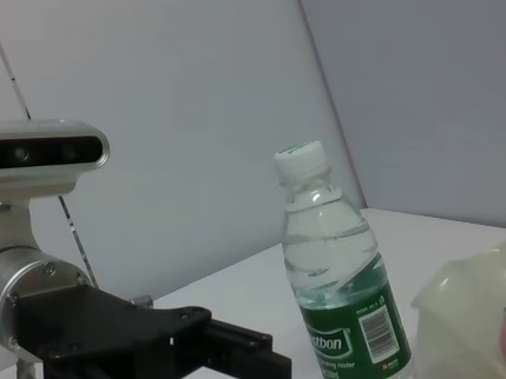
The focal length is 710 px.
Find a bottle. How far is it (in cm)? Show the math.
Location: (333, 260)
Opposite edges: (295, 297), (384, 267)
Size in pixels = √((384 − 295)² + (297 − 267)²) = 94 px
Physical size ≈ 5.8 cm
Depth = focal length × physical size ÷ size in pixels = 710 × 5.8 ÷ 94 = 43.8 cm
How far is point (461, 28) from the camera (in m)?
0.65
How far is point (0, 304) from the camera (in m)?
0.37
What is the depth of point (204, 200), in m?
0.86
